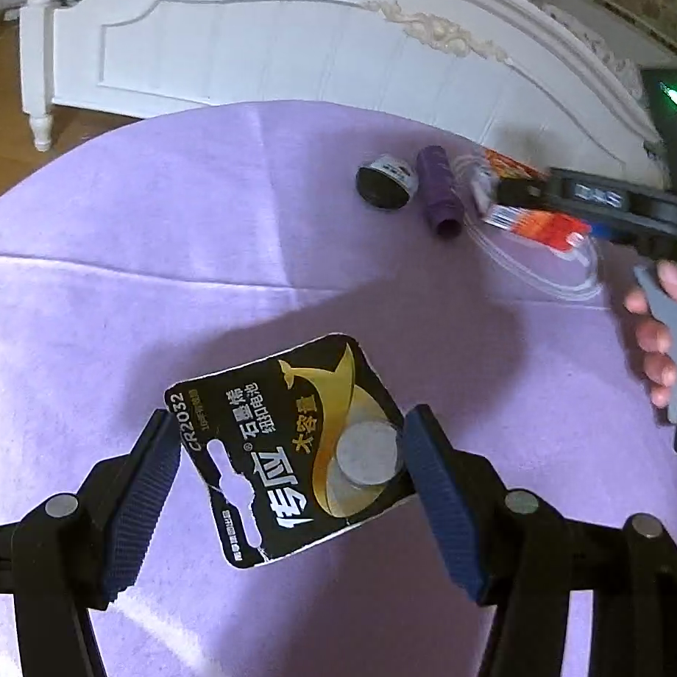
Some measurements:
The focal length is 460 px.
Question: If this photo were printed on thin paper and viewed through the back against a light, would the black battery card located at 288,446 appear to the left or right of the purple tube located at 439,196?
Answer: right

Question: Could the gripper sweep through the whole right half of the photo and hit the part of the red carton located at 531,225?
Answer: yes

Question: If I tell you to grab whichever is farther left in the image, which do you take, the black battery card located at 288,446 or the purple tube located at 439,196?
Answer: the black battery card

